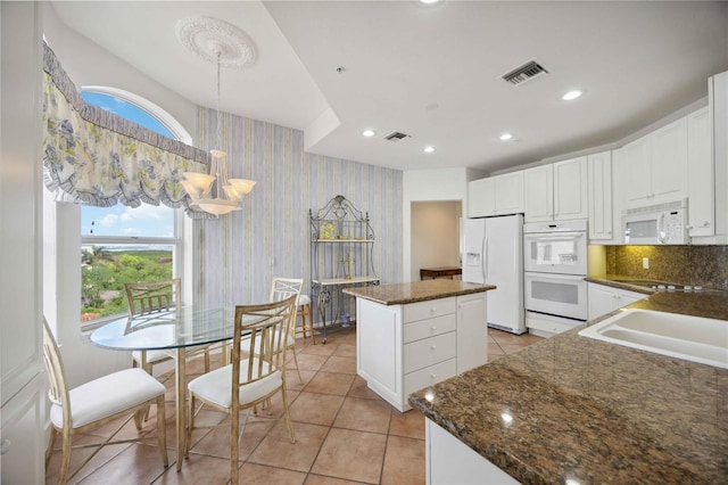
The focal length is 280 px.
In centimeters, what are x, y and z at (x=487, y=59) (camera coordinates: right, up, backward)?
(85, 125, -190)

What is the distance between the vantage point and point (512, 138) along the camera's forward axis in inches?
131

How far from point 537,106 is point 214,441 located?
3686mm

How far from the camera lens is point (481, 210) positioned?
4.28 m

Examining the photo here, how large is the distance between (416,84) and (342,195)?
7.52 feet

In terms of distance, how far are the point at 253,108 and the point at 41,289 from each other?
279 centimetres

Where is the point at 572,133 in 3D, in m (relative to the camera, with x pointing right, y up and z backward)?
(2.40, 1.25, -3.19)

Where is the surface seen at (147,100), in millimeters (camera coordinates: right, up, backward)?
(-2063, 1348, -2641)

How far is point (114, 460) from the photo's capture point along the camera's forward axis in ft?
5.35

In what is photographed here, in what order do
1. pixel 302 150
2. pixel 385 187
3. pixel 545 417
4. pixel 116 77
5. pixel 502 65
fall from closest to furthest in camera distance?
1. pixel 545 417
2. pixel 502 65
3. pixel 116 77
4. pixel 302 150
5. pixel 385 187

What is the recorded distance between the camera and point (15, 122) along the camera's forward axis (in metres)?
0.85

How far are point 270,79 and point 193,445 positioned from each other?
9.73ft

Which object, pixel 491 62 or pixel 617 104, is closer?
pixel 491 62

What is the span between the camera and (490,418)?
0.60m

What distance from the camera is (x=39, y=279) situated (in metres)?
0.97

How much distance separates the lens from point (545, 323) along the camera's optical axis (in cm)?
358

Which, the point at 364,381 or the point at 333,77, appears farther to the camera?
the point at 364,381

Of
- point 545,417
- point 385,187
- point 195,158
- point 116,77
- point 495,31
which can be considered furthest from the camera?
point 385,187

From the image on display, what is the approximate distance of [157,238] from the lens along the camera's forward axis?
112 inches

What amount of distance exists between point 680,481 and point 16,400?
5.22 ft

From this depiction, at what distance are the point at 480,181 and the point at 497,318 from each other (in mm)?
2050

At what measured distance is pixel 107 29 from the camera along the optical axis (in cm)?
207

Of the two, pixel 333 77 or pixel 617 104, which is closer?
pixel 333 77
